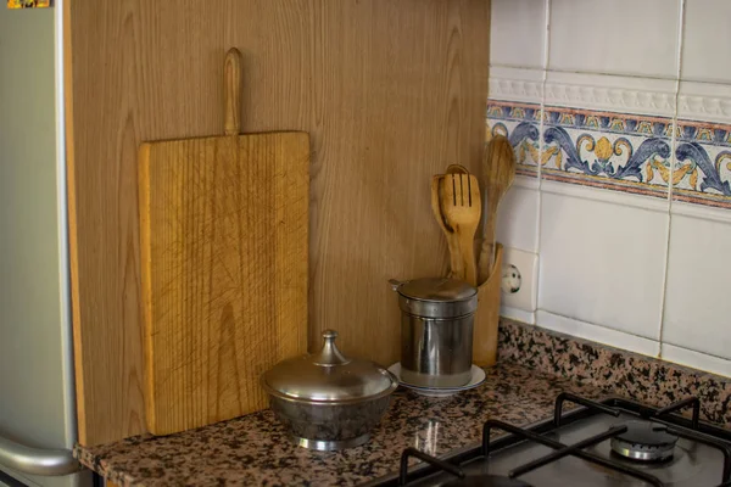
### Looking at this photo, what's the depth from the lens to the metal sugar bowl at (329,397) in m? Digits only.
1.9

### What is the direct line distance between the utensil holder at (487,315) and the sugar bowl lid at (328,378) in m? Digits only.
0.4

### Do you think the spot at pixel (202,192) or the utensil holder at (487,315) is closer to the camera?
spot at pixel (202,192)

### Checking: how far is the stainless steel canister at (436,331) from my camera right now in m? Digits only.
2.0

